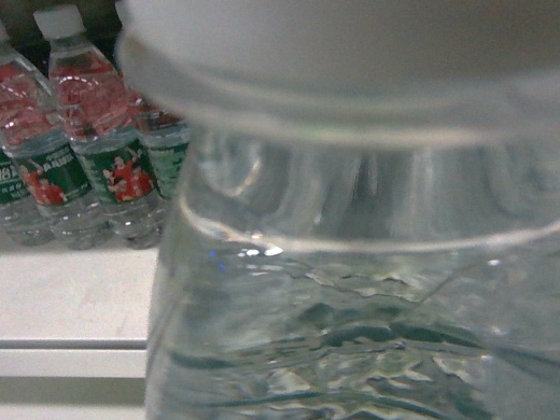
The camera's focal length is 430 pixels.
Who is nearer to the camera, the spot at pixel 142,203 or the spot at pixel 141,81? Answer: spot at pixel 141,81
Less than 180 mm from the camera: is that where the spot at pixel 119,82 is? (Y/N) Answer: N
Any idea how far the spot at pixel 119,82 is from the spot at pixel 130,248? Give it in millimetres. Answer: 169
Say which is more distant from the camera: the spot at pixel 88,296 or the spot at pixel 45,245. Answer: spot at pixel 45,245
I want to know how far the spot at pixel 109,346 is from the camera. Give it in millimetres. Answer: 361
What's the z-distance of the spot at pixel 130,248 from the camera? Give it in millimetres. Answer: 447
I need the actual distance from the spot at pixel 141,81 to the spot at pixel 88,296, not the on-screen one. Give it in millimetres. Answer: 206
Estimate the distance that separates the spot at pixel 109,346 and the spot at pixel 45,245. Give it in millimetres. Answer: 178
